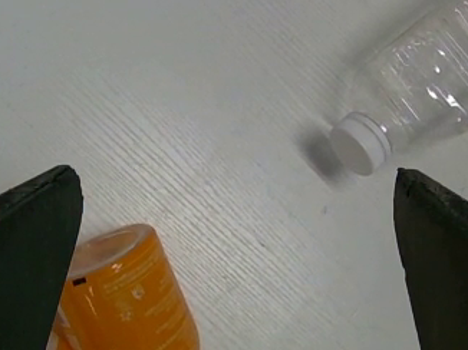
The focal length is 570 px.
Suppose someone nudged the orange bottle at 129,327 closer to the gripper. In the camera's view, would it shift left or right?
right
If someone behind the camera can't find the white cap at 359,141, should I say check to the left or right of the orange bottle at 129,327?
right
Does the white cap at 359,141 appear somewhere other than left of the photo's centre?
yes
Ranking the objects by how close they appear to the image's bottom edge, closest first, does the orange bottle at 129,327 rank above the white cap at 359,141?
yes
